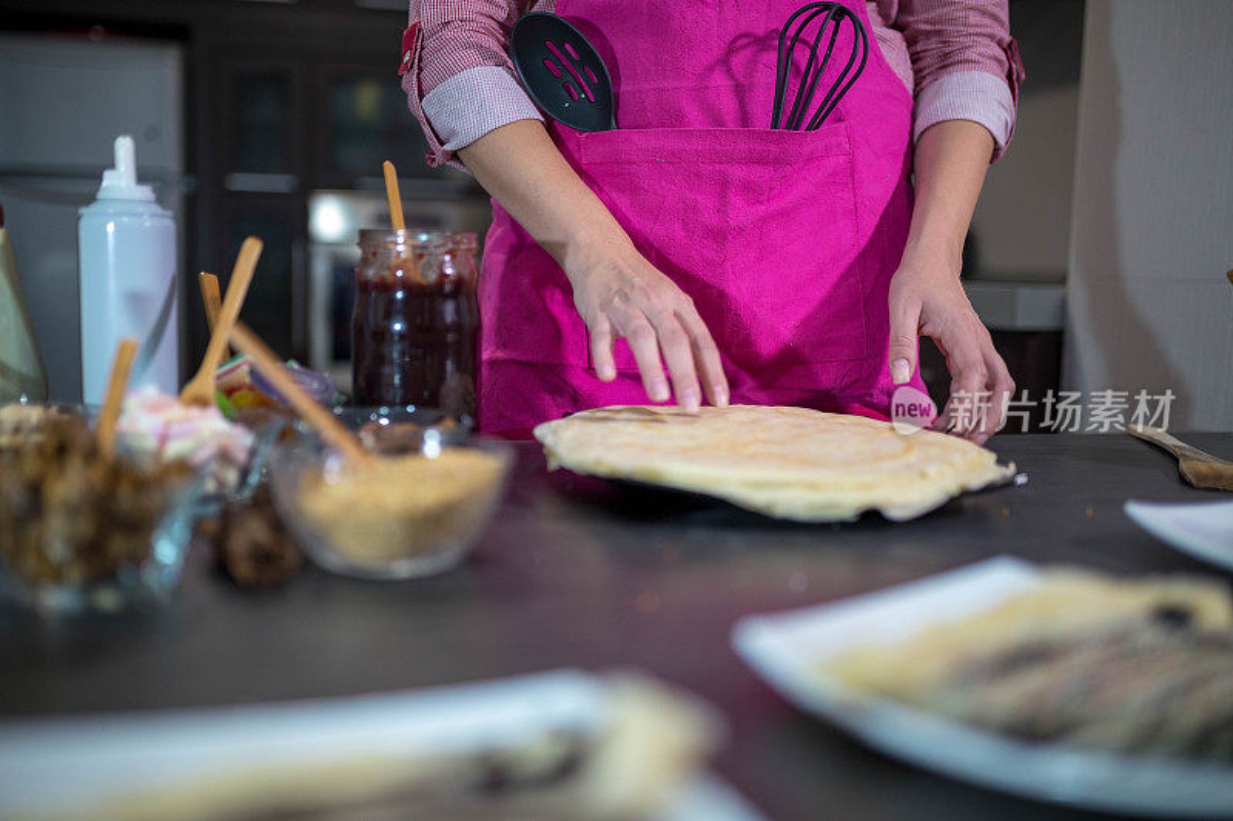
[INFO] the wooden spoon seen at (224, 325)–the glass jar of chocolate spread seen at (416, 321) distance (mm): 187
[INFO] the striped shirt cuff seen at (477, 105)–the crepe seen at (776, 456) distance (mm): 478
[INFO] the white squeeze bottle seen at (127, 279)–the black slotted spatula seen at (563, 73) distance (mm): 466
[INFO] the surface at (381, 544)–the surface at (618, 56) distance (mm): 699
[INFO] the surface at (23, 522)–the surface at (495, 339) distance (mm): 707
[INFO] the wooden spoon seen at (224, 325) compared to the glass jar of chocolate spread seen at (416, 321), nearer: wooden spoon
